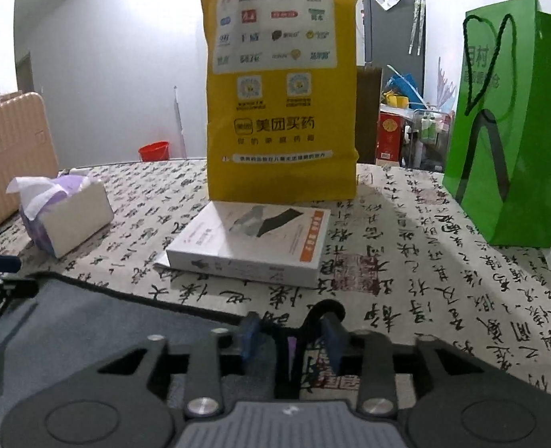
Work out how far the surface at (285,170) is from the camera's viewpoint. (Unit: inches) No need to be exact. 12 inches
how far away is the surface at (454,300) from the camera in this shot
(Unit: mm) 196 millimeters
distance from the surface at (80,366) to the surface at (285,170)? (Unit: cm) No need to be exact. 26 centimeters
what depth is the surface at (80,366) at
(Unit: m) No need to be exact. 0.15 meters
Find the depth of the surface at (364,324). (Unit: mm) 189 millimeters
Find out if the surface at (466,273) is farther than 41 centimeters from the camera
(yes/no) No
